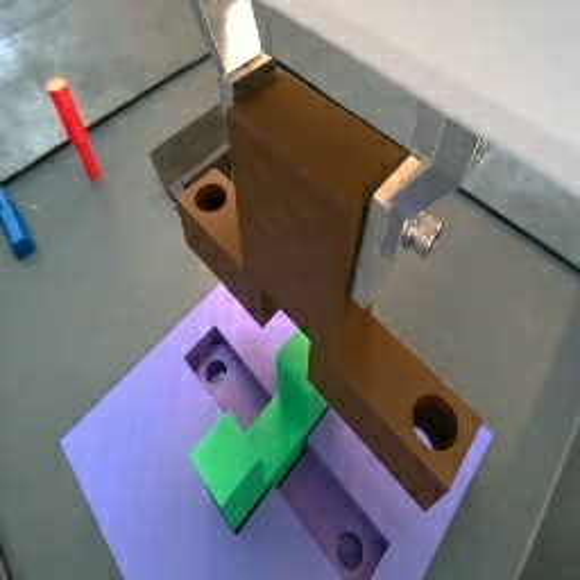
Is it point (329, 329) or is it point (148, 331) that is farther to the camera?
point (148, 331)

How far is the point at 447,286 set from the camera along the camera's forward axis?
38.8cm

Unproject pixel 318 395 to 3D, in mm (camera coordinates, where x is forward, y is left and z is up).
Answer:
(237, -23, -51)

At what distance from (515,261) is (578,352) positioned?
9.2 cm

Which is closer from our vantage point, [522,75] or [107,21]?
[522,75]

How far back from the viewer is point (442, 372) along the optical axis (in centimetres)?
34.2

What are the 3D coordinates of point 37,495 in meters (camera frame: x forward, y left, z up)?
(0.301, 0.211, -0.130)

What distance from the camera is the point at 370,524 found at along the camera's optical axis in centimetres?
24.3

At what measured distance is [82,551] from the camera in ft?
0.92

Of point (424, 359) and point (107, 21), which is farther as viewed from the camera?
point (107, 21)

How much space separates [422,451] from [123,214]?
41.9 centimetres

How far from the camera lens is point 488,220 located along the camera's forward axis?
0.43 meters

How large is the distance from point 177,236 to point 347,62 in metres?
0.32

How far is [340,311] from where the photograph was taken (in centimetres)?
14.7

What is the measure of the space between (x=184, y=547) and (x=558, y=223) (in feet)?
1.47

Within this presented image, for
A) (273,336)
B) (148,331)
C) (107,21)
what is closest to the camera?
(273,336)

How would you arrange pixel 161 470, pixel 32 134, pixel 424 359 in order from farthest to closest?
1. pixel 32 134
2. pixel 424 359
3. pixel 161 470

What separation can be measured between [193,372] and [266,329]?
71 millimetres

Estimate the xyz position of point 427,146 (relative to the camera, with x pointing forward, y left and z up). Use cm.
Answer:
(9.5, -3.9, 3.0)

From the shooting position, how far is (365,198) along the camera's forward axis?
116 mm

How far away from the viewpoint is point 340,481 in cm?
25.0

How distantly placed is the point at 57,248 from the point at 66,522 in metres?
0.25

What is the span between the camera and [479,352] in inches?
13.79
